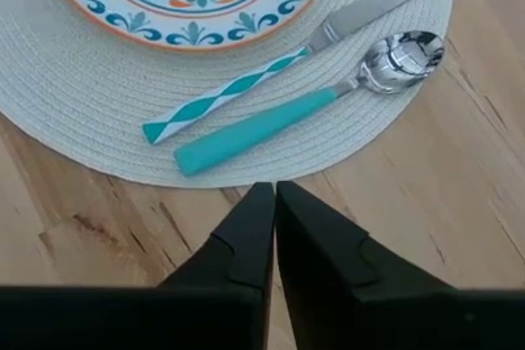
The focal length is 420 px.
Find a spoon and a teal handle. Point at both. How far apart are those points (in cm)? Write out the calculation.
Spoon: pixel (399, 63), depth ≈ 27.7 cm
Teal handle: pixel (221, 144), depth ≈ 25.7 cm
Offset in the image plane ≈ 12.8 cm
Depth offset = 27.7 - 25.7 = 2.0 cm
Distance = √(offset in the image plane² + depth offset²) = √(12.8² + 2.0²) = 13.0 cm
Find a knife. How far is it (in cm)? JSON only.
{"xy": [364, 11], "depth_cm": 29.7}
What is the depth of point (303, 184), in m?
0.272
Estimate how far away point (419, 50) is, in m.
0.279
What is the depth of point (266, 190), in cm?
9.9
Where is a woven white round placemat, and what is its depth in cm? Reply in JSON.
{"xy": [73, 81], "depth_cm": 26.4}
